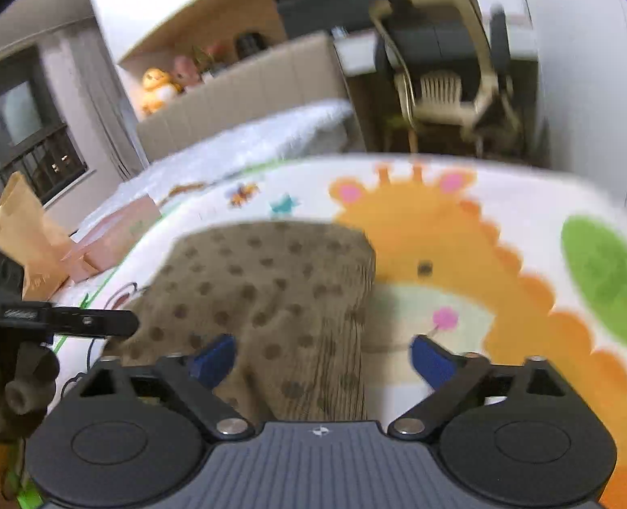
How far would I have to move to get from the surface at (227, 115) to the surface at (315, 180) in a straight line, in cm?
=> About 128.8 centimetres.
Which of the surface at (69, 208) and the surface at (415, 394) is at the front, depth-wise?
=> The surface at (415, 394).
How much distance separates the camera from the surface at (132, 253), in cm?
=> About 47.8 centimetres.
